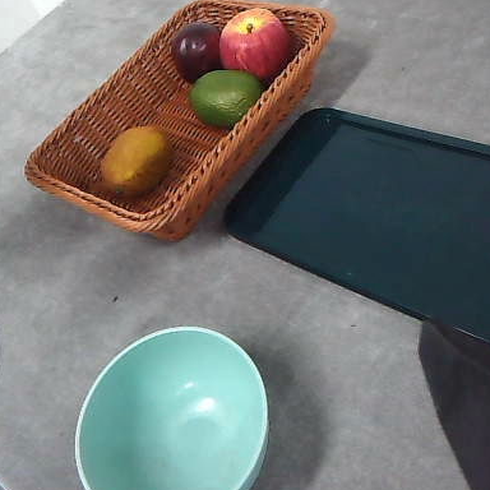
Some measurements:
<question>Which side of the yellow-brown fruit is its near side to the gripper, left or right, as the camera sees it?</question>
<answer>right</answer>
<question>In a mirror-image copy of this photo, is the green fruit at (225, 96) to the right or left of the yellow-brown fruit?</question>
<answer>left</answer>
